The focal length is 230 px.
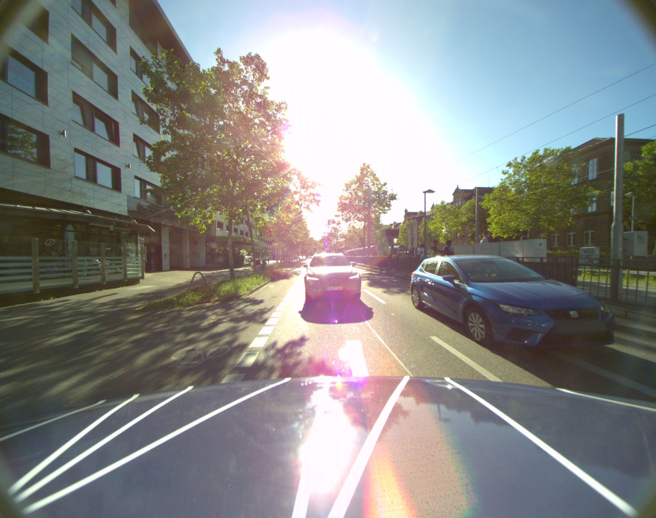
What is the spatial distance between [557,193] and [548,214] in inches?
198

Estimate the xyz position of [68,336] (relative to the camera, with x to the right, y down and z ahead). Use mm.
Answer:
(-5509, 1592, 4876)

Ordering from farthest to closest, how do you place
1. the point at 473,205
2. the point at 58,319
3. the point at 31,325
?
the point at 473,205 → the point at 58,319 → the point at 31,325

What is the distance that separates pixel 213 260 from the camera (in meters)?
30.0

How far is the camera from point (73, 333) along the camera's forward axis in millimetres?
5032

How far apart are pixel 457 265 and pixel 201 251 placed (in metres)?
31.3

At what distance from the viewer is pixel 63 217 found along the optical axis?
1100 cm

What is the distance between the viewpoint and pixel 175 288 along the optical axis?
11.6 meters

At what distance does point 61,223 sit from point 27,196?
1.47 meters

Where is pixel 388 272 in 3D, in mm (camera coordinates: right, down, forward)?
(4496, 837, 17453)

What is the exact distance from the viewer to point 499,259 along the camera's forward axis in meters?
7.43

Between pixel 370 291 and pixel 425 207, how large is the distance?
5.79 meters

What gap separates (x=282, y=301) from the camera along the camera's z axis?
8.92 metres

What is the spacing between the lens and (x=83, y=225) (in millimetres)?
11866

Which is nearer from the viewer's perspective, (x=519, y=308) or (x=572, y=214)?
(x=519, y=308)

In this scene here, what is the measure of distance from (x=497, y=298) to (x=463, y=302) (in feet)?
1.64

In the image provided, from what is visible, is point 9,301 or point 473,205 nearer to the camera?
point 9,301

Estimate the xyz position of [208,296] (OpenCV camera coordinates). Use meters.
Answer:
(-4.52, 1.29, 8.64)

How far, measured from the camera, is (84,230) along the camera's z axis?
11.9m

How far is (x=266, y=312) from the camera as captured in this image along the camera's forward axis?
7049 mm

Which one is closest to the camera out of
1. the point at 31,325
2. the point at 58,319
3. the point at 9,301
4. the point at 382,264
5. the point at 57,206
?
the point at 31,325

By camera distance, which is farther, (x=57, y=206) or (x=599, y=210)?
(x=599, y=210)

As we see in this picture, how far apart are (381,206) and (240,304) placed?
2370 centimetres
